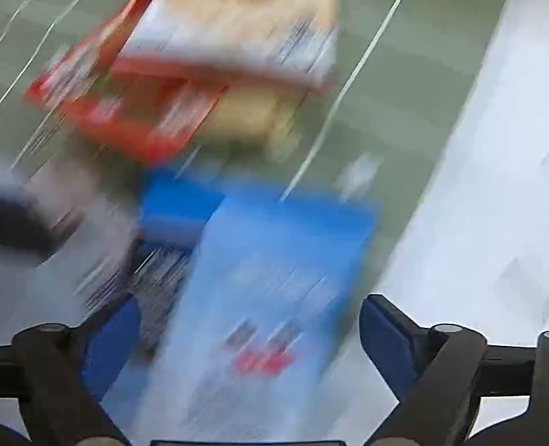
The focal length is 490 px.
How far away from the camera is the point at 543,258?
16.4 cm

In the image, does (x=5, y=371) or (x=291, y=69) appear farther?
(x=291, y=69)

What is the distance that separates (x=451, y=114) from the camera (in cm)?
19.2

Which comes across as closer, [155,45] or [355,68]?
[155,45]

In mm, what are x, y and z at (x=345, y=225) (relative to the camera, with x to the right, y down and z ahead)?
(22, 1, 150)

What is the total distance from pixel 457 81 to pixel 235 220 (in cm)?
11.6

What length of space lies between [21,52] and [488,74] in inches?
10.98

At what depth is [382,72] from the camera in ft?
0.68

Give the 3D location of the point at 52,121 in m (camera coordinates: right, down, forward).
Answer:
(-0.123, -0.055, 0.254)

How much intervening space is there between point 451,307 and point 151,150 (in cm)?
12.5

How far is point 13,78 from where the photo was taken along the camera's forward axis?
0.917 feet

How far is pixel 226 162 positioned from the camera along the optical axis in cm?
21.2

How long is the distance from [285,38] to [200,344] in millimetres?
116

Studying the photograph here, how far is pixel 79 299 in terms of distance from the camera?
211mm

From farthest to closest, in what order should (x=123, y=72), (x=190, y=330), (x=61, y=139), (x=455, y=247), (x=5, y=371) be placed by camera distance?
(x=61, y=139) > (x=123, y=72) > (x=455, y=247) > (x=190, y=330) > (x=5, y=371)

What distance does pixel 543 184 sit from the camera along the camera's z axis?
0.567 feet

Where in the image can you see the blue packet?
[276,268]

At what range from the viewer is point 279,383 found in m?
0.13
